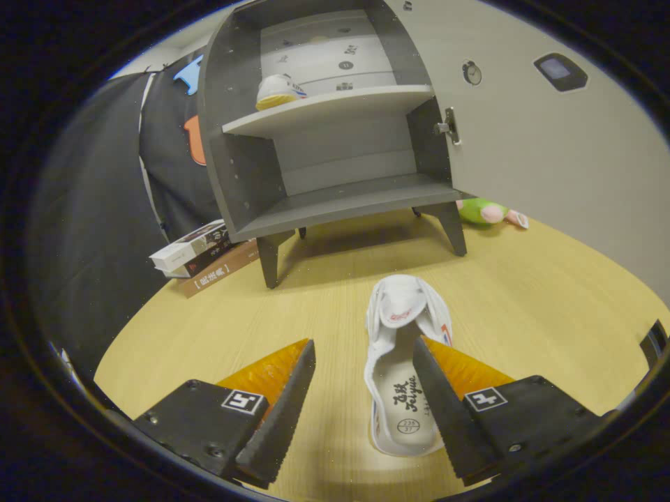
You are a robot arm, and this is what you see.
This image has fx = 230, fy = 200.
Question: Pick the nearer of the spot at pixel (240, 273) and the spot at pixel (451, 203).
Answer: the spot at pixel (451, 203)

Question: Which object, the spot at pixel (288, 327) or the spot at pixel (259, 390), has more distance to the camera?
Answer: the spot at pixel (288, 327)

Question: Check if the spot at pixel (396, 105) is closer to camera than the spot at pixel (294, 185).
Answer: yes

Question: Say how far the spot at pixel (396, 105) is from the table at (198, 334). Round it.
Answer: about 59 cm

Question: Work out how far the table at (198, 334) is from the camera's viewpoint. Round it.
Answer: about 31 cm

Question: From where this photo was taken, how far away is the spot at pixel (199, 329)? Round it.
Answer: about 32 cm

